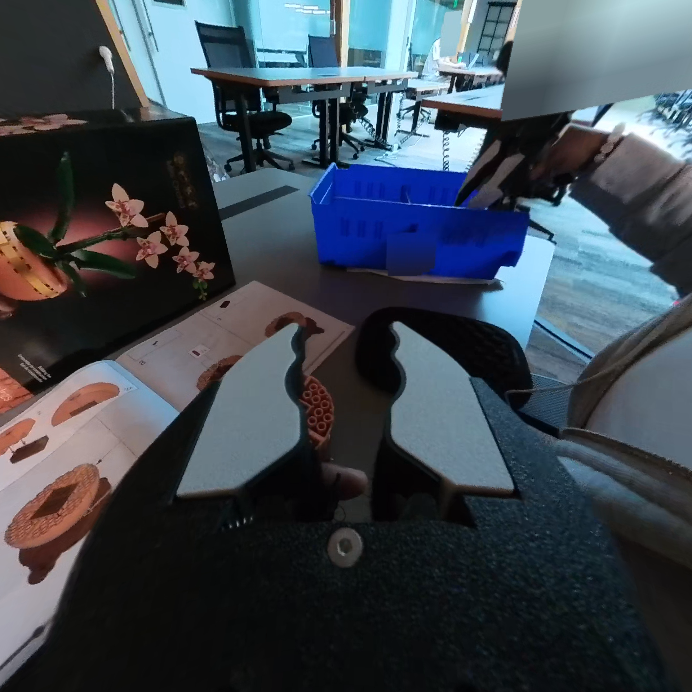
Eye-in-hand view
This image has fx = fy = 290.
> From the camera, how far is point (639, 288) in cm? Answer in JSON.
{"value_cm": 177.3}
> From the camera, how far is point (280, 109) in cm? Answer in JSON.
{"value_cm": 456.4}
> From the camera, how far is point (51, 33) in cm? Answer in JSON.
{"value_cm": 27.2}
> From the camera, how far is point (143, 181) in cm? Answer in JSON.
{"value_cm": 26.6}
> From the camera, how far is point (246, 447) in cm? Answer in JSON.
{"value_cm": 7.2}
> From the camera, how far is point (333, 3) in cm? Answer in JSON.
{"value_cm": 330.8}
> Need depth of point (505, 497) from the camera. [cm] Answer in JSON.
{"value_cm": 6.1}
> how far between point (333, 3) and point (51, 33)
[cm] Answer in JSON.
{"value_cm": 472.3}
